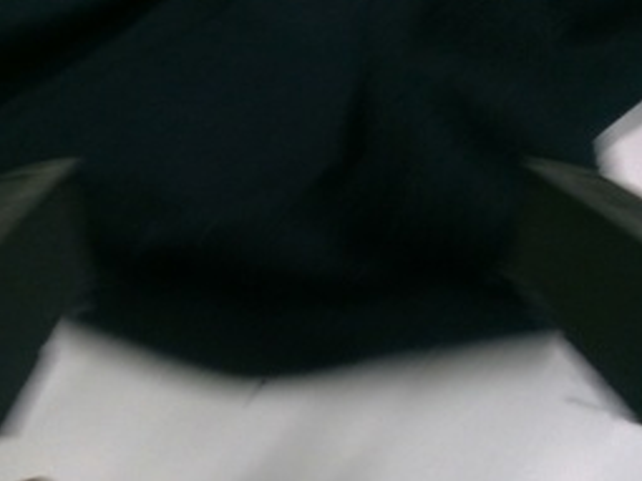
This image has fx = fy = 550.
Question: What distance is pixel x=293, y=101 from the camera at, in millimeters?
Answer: It's roughly 232 mm from the lens.

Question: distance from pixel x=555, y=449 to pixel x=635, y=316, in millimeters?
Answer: They're about 93 mm apart.

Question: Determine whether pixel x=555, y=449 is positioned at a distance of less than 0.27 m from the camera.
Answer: Yes

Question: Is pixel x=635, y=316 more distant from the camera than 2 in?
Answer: Yes

